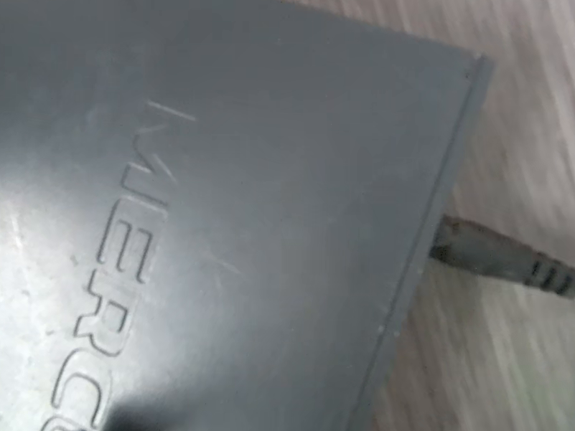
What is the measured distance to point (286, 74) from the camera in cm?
9.1

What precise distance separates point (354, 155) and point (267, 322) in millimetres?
32

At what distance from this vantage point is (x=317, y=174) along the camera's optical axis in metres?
0.089

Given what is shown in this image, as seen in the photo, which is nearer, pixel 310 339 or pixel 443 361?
pixel 310 339

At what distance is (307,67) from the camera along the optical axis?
0.297 feet

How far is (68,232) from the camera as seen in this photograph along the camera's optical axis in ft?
0.321

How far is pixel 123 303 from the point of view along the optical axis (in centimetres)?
9.5

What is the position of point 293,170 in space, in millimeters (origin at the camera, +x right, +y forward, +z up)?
(0, 90, 8)

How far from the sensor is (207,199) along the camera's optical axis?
0.093 m

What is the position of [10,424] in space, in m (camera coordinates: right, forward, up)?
(-0.059, 0.097, -0.042)

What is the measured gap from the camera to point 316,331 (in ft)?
0.285

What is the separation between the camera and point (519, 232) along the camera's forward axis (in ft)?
0.352

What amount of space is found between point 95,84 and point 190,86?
0.022 meters

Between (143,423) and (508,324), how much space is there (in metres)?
0.077

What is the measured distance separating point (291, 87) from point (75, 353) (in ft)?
0.218

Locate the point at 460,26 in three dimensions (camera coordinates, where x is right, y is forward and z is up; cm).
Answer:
(3.6, 10.9, 3.8)

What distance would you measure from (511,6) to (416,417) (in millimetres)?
85

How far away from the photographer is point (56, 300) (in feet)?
0.319
